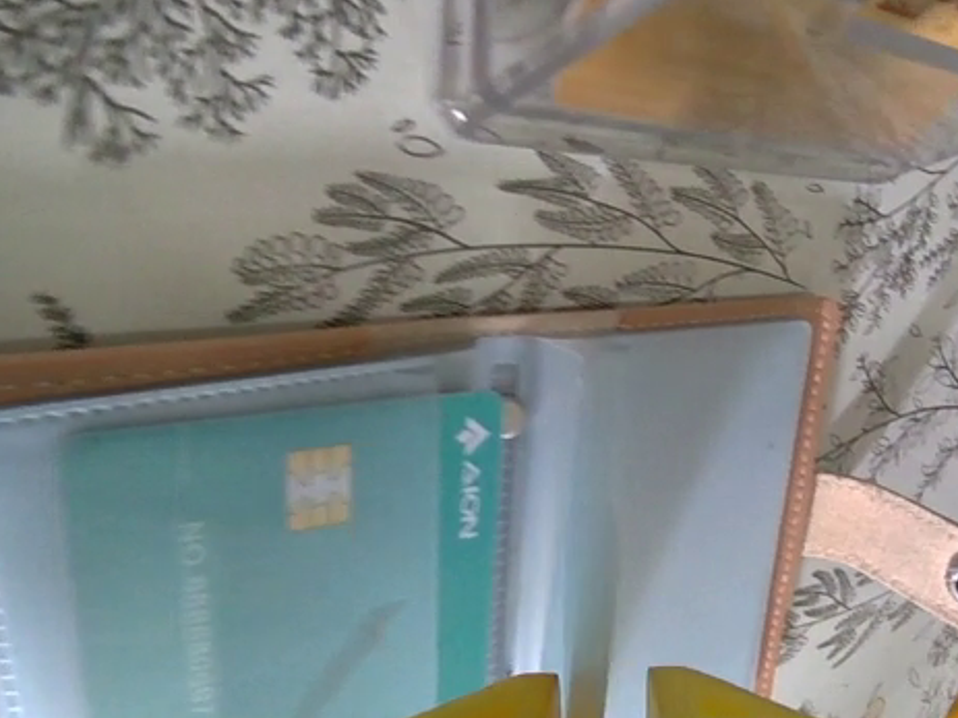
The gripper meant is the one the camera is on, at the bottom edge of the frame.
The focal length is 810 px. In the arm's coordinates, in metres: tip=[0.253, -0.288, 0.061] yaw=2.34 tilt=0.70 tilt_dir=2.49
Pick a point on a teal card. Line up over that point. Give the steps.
Teal card: pixel (253, 601)
Where the gripper would land: (438, 575)
Gap right in the picture ≈ -0.027 m
Gap up in the picture ≈ 0.007 m, after correcting for the viewing angle (in raw pixels, the point is below the landing spot)
Picture right, in the arm's axes = (cos(yaw), sin(yaw)) = (cos(2.34), sin(2.34)) = (-0.696, 0.718)
Picture up, in the arm's axes = (-sin(yaw), cos(yaw)) = (-0.718, -0.696)
Move = gap right × picture right + gap up × picture up = -0.027 × (-0.696, 0.718) + 0.007 × (-0.718, -0.696) = (0.014, -0.024) m
Goal = tip + move = (0.253, -0.288) + (0.014, -0.024) = (0.267, -0.312) m
Distance to move = √(0.014² + (-0.024)²) = 0.028 m
Lined up to begin with (within 0.02 m)? 0.028 ≥ 0.02, so no
